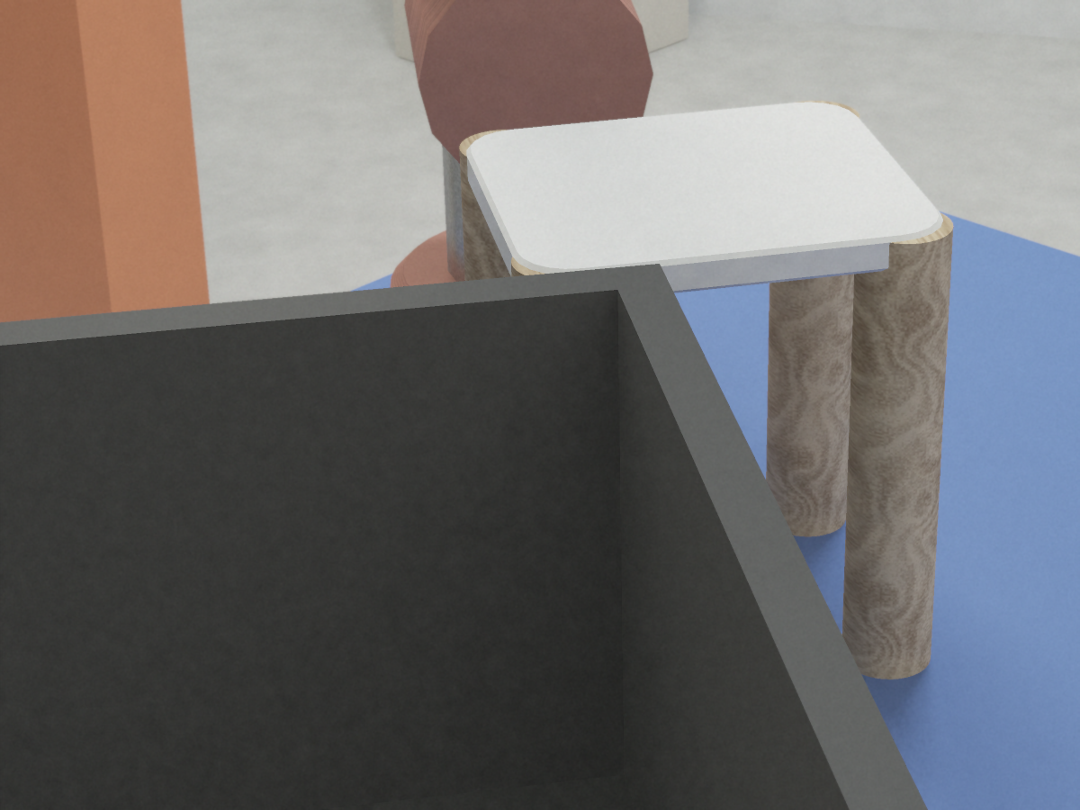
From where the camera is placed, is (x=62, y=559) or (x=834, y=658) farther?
(x=62, y=559)

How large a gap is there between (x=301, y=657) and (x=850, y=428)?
0.136 m

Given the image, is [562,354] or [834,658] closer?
[834,658]

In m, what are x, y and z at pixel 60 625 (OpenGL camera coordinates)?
(-0.098, -0.045, -0.519)

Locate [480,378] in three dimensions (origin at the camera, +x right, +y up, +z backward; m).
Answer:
(-0.012, 0.005, -0.508)

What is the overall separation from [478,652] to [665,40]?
2.775 meters

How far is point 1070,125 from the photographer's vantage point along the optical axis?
2.991 metres

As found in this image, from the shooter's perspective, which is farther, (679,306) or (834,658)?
(679,306)

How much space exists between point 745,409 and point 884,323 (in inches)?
6.50

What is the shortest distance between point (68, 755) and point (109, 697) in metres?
0.016

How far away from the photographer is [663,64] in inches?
126.52

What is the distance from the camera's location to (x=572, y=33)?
0.658 metres

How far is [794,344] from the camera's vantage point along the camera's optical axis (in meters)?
0.629

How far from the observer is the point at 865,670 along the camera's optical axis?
595 millimetres

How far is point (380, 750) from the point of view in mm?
545

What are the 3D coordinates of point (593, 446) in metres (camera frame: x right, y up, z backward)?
(0.011, -0.009, -0.520)

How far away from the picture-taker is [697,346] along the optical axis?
18.92 inches

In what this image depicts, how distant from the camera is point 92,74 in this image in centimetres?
195.7

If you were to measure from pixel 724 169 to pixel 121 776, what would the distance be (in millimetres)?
190

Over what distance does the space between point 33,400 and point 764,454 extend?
10.01 inches

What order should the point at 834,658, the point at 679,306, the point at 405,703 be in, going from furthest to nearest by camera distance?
1. the point at 405,703
2. the point at 679,306
3. the point at 834,658

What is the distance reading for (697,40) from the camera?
3292 mm

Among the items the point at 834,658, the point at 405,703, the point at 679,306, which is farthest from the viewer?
the point at 405,703
